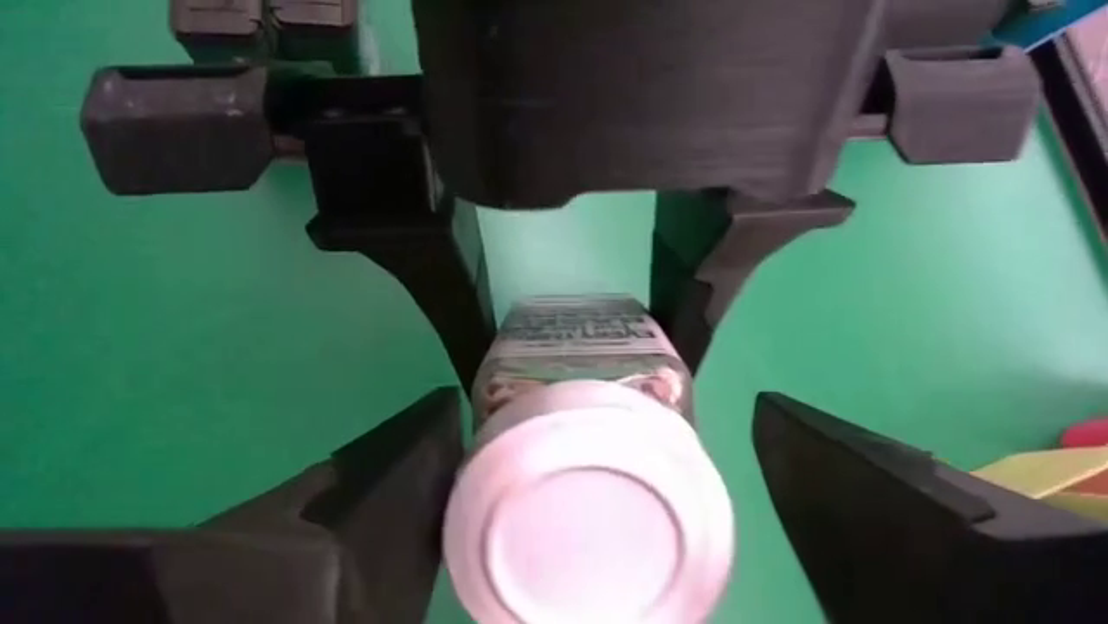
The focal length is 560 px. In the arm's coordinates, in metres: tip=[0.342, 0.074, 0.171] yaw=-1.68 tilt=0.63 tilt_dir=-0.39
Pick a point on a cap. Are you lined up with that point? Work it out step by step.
Cap: at (589, 505)
Spot straight below the gripper: (616, 411)
Error right in the image ≈ -0.012 m
Error up in the image ≈ -0.014 m
Image right, in the arm's axes = (cos(yaw), sin(yaw)) = (cos(-1.68), sin(-1.68)) = (-0.109, -0.994)
Image up, in the arm's axes = (-sin(yaw), cos(yaw)) = (0.994, -0.109)
Move = error right × image right + error up × image up = -0.012 × (-0.109, -0.994) + (-0.014) × (0.994, -0.109) = (-0.013, 0.013) m
New position = tip + move = (0.342, 0.074) + (-0.013, 0.013) = (0.329, 0.087) m
Distance to move = √((-0.013)² + 0.013²) = 0.018 m
Lined up (within 0.02 m)? 0.018 < 0.02, so yes
